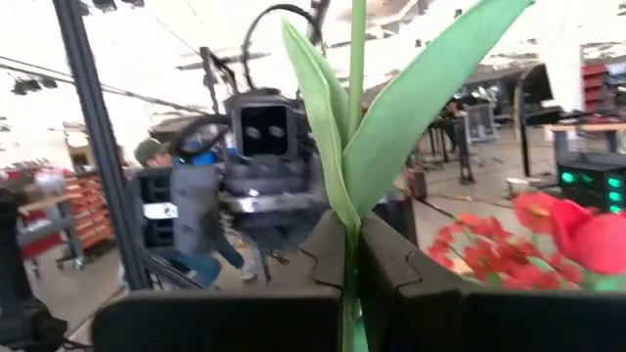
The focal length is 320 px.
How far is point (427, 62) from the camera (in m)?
0.091
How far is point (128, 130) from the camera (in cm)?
454.5
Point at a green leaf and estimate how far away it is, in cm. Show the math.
Position in the image: (409, 102)
Endpoints: (401, 73), (442, 105)
Size in the image = √((442 − 401)² + (105 − 73)²) = 52 px
Physical size ≈ 1.6 cm
Depth = focal length × physical size ÷ size in the image = 320 × 1.6 ÷ 52 = 9.8 cm
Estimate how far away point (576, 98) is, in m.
3.487
